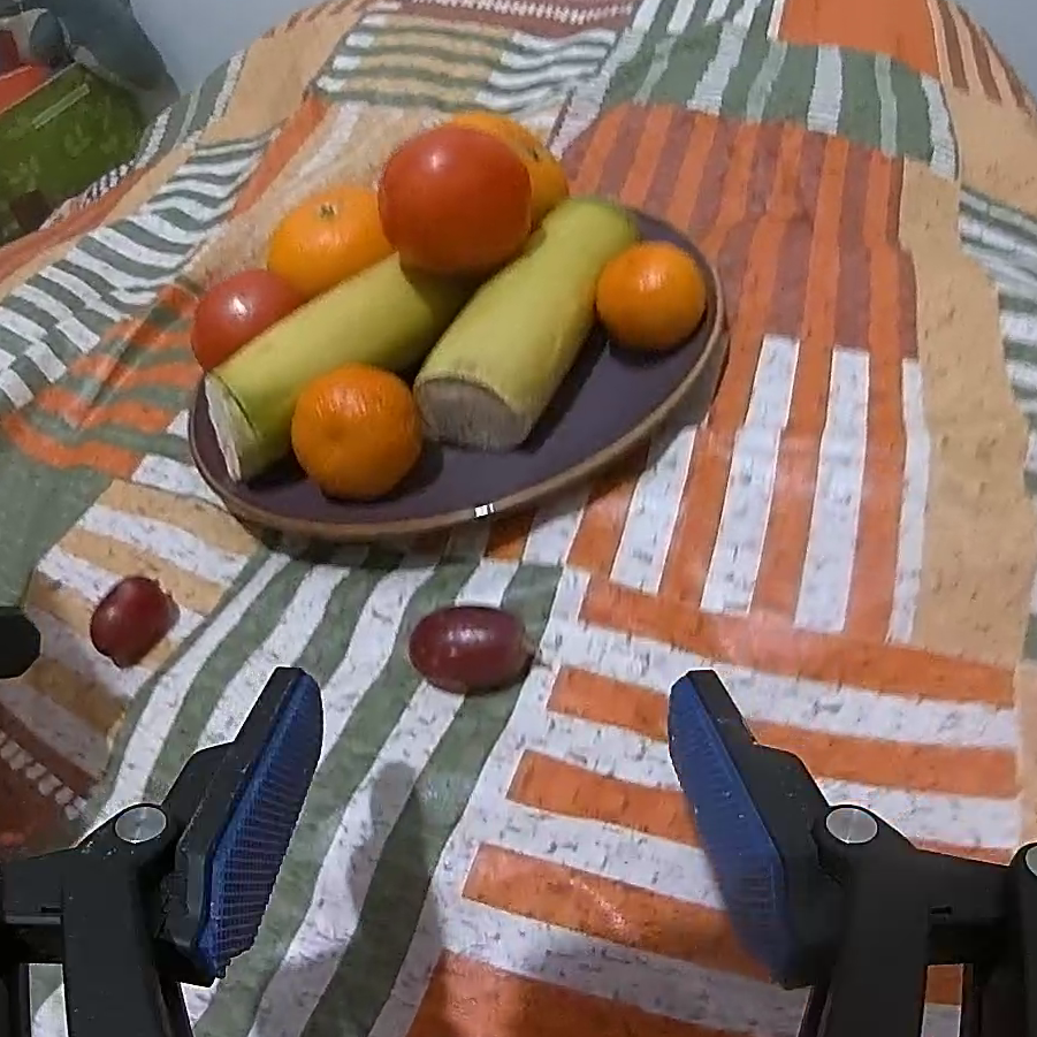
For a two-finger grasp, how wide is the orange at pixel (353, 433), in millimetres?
37mm
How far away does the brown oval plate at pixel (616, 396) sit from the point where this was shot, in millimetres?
206mm
